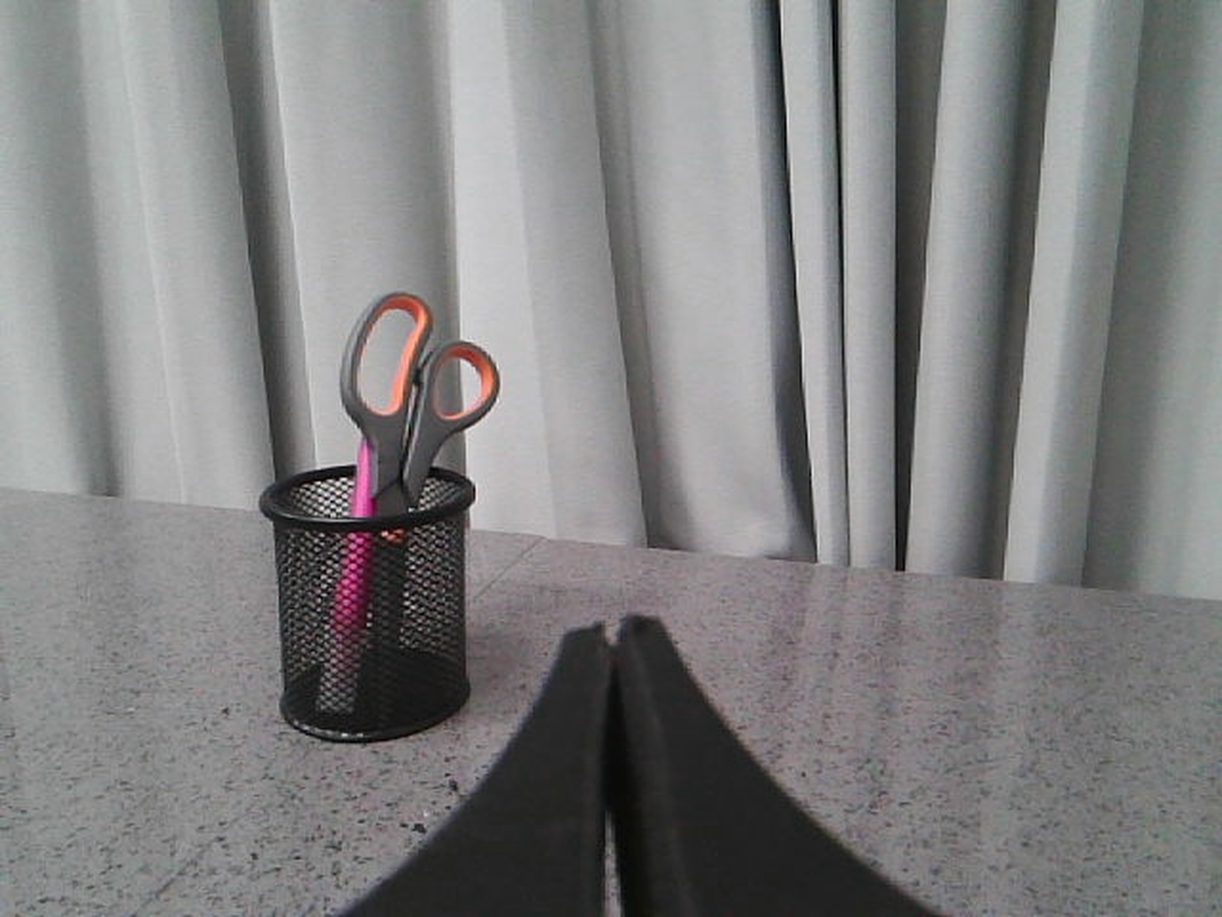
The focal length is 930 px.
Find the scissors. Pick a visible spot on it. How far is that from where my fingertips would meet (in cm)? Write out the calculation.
Where the fingertips would meet: pixel (623, 692), depth ≈ 11.7 cm
Scissors: pixel (405, 430), depth ≈ 44.0 cm
Forward = object depth − fingertip depth = 44.0 − 11.7 = 32.3 cm
Right of the fingertips ≈ -10.1 cm
Down from the fingertips ≈ -3.6 cm
Distance = √(forward² + right² + down²) = √(32.3² + (-10.1)² + (-3.6)²) = 34.0 cm
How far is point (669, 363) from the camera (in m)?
0.64
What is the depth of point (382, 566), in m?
0.38
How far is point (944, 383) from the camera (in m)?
0.59
